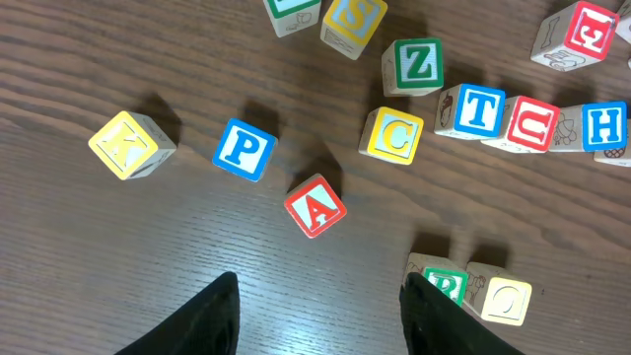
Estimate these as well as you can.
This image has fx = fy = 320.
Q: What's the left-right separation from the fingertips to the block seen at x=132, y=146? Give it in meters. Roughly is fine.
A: That's 0.11 meters to the left.
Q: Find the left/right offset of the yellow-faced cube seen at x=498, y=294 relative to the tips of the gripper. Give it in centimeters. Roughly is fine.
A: My estimate is 12 centimeters to the right.
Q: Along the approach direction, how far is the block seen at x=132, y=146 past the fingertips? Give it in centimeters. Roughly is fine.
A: I'd say 11 centimeters.
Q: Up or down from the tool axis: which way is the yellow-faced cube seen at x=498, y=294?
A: Shift down.
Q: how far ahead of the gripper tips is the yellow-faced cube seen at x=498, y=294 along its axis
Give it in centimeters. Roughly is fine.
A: 8 centimeters ahead.
